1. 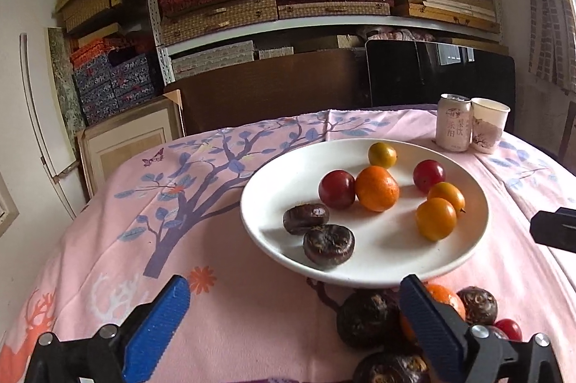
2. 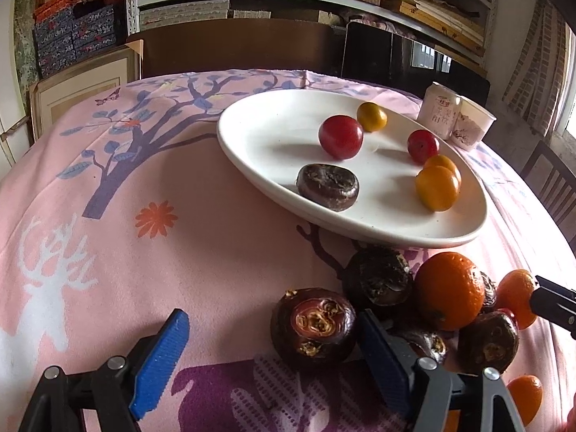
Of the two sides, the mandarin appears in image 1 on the right.
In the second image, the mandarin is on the right.
